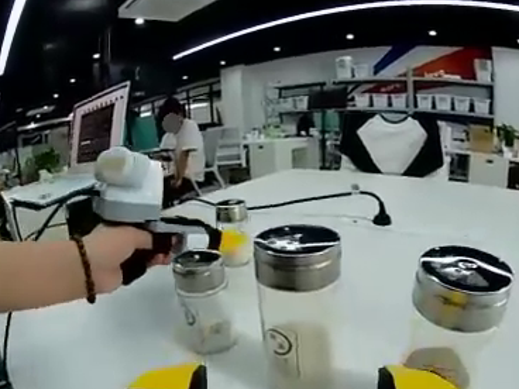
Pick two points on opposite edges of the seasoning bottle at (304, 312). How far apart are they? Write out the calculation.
Actual size ≈ 4.5 cm
Opposite edges: (261, 312), (334, 312)
Apparent size = 334 − 261 = 73 px
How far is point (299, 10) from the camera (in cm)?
331.7
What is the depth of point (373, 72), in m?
4.724
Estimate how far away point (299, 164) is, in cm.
395.9
